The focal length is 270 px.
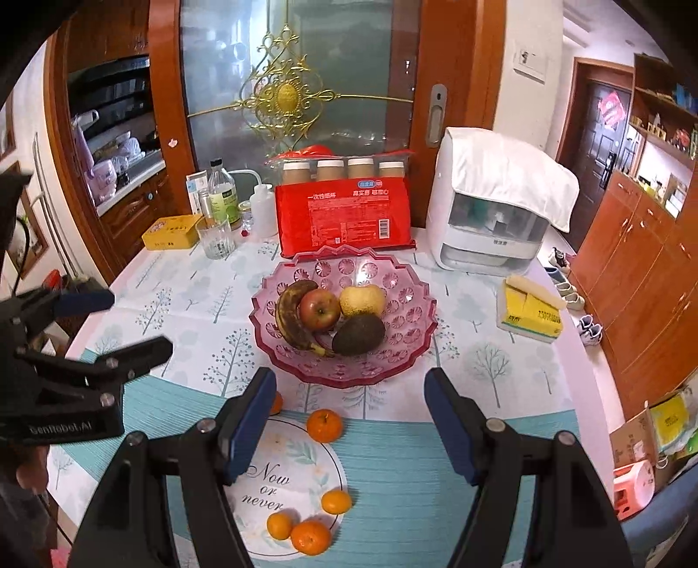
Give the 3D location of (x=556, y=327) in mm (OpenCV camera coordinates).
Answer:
(389, 51, 389)

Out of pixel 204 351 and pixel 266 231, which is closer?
pixel 204 351

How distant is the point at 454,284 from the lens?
1.729 feet

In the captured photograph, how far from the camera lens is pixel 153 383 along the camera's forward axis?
0.344m

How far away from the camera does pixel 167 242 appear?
587 mm

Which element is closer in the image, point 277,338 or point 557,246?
point 277,338

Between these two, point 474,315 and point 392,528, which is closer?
point 392,528

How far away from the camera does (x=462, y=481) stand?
0.269 m

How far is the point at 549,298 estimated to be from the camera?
400 mm

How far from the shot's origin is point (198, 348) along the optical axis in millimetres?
400

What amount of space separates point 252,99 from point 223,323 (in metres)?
0.546

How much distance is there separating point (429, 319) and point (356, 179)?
309mm

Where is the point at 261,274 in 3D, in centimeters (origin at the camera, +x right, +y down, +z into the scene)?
(-18.5, -5.5, 53.3)

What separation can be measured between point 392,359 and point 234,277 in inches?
14.46

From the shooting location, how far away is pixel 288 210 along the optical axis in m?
0.498

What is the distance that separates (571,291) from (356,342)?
2088 millimetres

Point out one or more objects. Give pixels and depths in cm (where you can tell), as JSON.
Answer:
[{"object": "banana", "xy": [292, 318], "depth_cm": 38.2}, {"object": "pink glass bowl", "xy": [344, 354]}, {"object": "tablecloth", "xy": [392, 471], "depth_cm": 28.6}]

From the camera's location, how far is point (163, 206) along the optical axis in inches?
55.07
